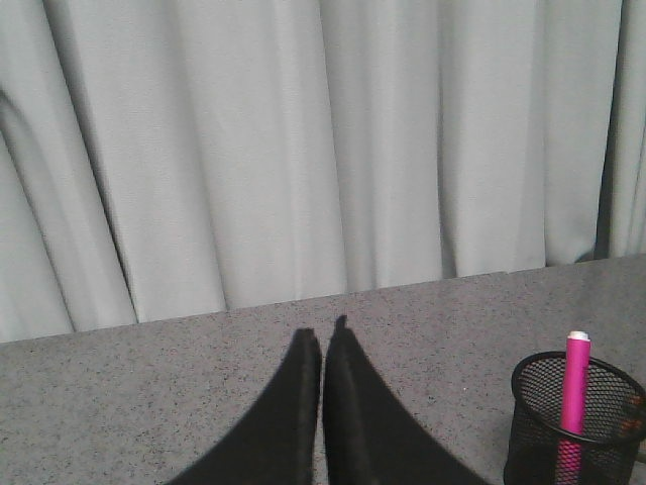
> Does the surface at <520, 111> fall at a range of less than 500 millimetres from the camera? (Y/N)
N
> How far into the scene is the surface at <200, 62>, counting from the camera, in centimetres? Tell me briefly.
Seen from the camera, the surface at <200, 62> lies at a depth of 53.8 centimetres.
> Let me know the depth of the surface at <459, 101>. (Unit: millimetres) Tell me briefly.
The distance from the camera to the surface at <459, 101> is 600 millimetres.
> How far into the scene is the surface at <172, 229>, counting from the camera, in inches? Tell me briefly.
The depth of the surface at <172, 229> is 22.2 inches.
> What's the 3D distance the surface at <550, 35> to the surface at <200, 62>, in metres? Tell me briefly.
The surface at <550, 35> and the surface at <200, 62> sit about 0.420 metres from each other.
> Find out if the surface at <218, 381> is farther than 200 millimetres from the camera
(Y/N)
Y
